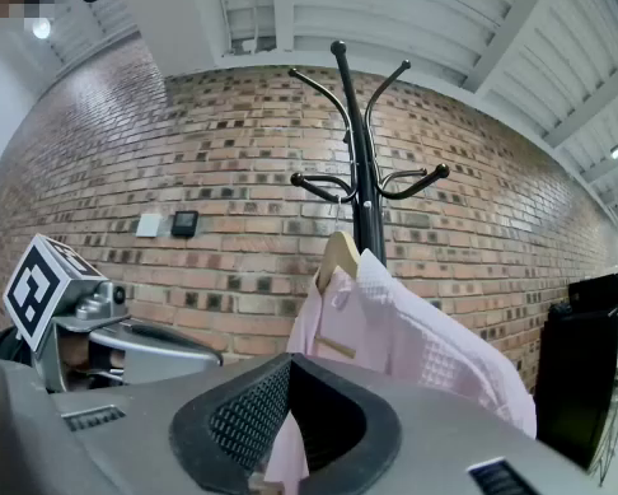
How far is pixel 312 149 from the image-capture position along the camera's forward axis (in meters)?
0.726

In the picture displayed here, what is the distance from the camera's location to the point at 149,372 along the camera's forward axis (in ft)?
0.334

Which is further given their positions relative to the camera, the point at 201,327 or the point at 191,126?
the point at 191,126

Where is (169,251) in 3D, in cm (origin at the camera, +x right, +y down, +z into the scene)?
(-48.1, 1.0, 56.8)

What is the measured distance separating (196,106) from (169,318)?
102.4 cm

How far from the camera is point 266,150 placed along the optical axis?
2.329 ft

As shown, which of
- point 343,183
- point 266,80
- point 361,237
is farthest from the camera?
point 266,80

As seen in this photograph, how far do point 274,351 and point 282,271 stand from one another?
9.62 inches

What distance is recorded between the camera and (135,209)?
60.1 centimetres

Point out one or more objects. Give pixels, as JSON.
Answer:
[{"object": "garment", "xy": [422, 340]}]

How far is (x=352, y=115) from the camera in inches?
15.06

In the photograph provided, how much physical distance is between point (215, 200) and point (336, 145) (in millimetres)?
524

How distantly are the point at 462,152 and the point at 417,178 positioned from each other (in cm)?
43.4

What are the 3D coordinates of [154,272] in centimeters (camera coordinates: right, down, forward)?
(-53.2, 8.5, 54.2)

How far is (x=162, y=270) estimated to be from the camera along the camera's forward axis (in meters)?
0.547

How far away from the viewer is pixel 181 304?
52.4 cm

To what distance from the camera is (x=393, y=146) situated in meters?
0.773

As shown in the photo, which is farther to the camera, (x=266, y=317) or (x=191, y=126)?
(x=191, y=126)
